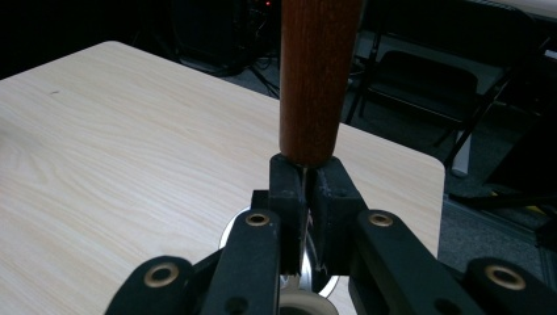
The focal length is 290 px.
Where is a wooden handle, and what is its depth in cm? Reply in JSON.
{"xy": [319, 21], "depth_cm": 6.6}
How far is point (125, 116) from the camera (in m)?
0.502
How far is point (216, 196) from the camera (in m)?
0.396
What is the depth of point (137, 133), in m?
0.474
